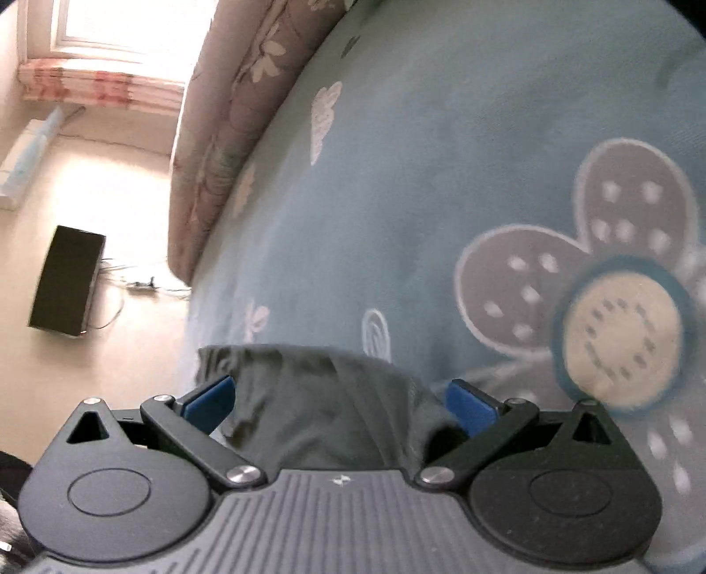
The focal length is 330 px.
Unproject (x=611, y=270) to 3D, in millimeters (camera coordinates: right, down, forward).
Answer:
(89, -11, 83)

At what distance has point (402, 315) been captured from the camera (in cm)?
17.5

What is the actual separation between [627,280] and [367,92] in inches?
10.19

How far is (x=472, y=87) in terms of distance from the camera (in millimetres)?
145

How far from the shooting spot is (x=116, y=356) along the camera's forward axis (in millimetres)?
1720

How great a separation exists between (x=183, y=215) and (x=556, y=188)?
1171mm

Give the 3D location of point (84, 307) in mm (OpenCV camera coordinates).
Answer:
(-1602, 25, 1573)

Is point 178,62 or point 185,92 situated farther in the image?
point 178,62

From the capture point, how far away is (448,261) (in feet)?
0.500

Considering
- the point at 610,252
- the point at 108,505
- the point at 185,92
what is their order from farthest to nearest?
1. the point at 185,92
2. the point at 610,252
3. the point at 108,505

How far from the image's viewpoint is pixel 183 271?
1.483m

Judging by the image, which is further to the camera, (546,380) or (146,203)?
(146,203)

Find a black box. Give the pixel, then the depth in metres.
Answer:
[66, 282], 1.529 metres

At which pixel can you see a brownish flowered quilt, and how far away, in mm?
(230,132), 663 mm

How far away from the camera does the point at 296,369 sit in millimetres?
270

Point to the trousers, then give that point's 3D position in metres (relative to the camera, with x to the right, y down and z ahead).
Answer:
[326, 410], at (-0.012, 0.074, 0.221)

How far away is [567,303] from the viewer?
9.8 cm

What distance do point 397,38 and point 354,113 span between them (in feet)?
0.278

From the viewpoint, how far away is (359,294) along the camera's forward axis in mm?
213

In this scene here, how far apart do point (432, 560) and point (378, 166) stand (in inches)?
8.87
